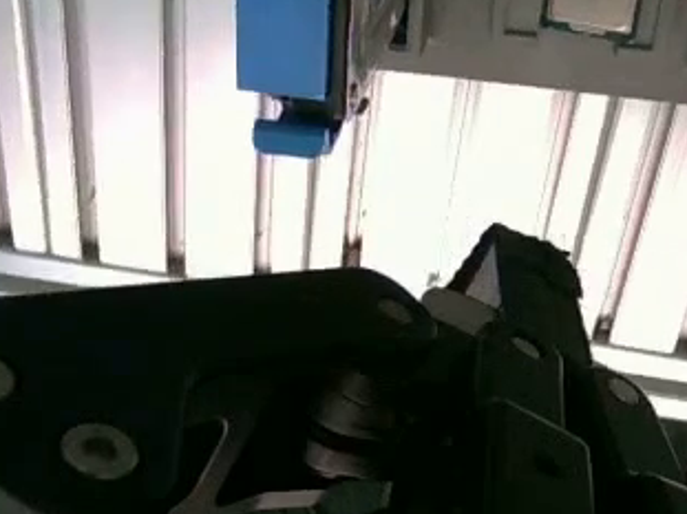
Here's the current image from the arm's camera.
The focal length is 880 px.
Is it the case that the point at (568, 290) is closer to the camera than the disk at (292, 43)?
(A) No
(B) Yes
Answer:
B
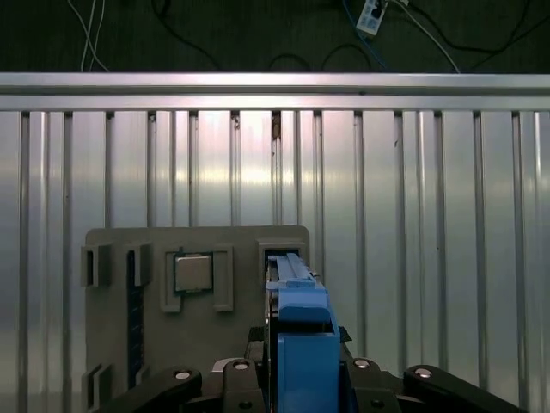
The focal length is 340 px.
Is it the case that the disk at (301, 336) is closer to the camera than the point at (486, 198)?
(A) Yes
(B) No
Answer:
A
